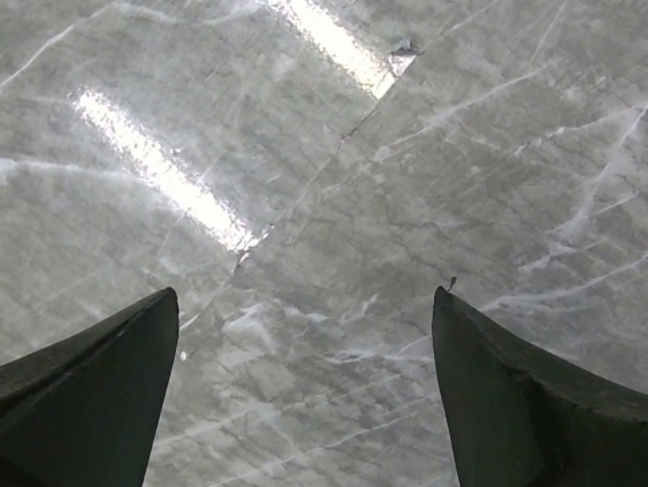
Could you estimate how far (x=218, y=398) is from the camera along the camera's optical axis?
24.5 cm

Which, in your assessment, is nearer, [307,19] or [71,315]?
[307,19]

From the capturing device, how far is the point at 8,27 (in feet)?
0.750

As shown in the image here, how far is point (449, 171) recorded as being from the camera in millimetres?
211

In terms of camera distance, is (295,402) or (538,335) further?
(295,402)

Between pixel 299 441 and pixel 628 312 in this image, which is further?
pixel 299 441

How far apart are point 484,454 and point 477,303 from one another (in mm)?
123

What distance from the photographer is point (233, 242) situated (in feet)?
0.756

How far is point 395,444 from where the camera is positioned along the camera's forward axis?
23.6 cm

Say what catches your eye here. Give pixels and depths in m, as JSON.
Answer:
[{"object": "bare table", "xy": [307, 296], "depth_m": 0.230}]

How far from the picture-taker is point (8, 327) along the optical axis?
0.257m

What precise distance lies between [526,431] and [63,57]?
0.764 ft

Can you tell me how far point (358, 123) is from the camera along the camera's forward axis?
8.38 inches

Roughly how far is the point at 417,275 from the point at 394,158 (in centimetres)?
4.9

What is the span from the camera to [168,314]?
0.469 ft

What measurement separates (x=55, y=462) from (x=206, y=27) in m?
0.181

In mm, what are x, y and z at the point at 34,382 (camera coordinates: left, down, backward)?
(46, 22, -84)

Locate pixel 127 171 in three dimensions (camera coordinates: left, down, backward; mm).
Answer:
(87, -32, -232)
